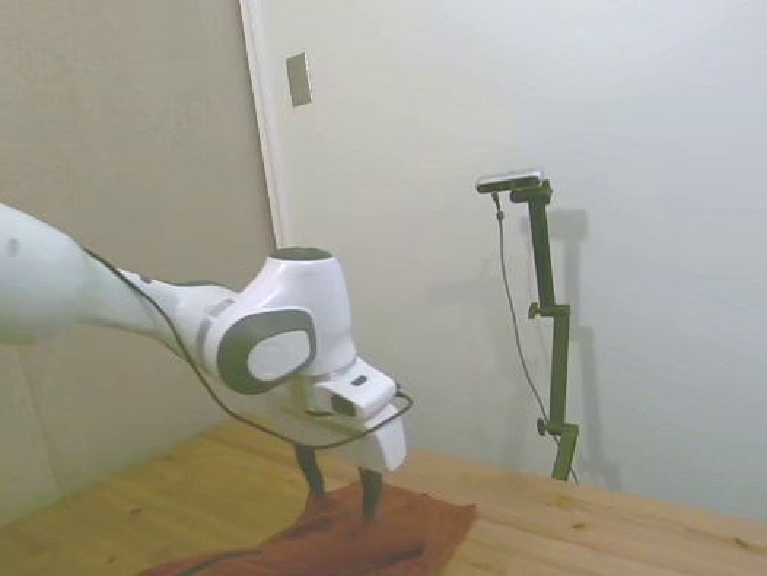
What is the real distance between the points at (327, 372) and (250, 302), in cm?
12.2
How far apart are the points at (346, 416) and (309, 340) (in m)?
0.106
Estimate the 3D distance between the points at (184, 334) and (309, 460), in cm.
25.0
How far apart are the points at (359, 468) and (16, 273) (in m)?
0.430
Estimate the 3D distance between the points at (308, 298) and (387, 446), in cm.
18.5
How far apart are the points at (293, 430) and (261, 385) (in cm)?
18.2
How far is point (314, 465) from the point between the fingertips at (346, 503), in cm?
6.6
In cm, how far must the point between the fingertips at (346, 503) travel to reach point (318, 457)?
7.2
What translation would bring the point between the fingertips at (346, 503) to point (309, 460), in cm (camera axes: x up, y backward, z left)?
5.9, 0.5, 4.8
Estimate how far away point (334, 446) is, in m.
0.693
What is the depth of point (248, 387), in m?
0.569
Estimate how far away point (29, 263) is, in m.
0.419
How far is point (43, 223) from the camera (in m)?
0.449
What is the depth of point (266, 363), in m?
0.563
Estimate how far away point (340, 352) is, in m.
0.633
